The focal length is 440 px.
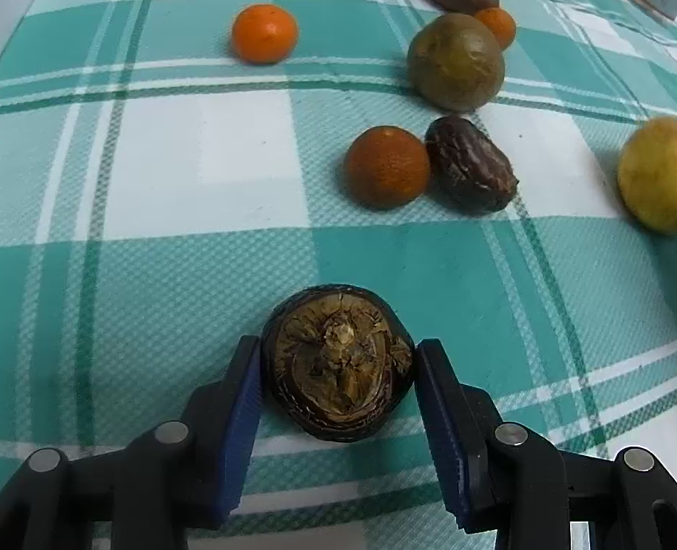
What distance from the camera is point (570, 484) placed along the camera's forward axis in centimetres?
6.9

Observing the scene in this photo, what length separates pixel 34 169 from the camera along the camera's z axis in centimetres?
14.7

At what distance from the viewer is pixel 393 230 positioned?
16.3 cm

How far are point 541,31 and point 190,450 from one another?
35.7 cm

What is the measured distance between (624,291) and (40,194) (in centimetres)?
25.3

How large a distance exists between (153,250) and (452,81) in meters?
0.145

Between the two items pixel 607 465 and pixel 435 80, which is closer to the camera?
pixel 607 465

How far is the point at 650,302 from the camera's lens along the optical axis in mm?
171

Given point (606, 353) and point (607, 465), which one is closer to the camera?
point (607, 465)

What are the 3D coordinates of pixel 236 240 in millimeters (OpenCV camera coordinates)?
(-35, -12, 149)

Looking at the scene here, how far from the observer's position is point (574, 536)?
0.393ft

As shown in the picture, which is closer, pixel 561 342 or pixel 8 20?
pixel 561 342

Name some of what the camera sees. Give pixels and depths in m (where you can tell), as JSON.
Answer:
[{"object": "teal-and-white checked tablecloth", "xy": [200, 263], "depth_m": 0.143}, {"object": "small tangerine", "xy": [497, 24]}, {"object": "dark orange", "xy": [385, 167], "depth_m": 0.148}, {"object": "green-brown round fruit", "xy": [455, 60], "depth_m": 0.175}, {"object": "shrivelled dark fruit", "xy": [470, 163], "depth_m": 0.152}]

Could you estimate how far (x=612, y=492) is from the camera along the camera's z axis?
0.065 m

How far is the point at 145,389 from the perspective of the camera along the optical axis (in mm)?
121

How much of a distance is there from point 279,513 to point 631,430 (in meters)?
0.135

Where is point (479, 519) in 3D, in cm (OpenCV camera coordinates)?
(2.4, 4.4, 6.6)

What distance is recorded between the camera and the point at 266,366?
0.114m
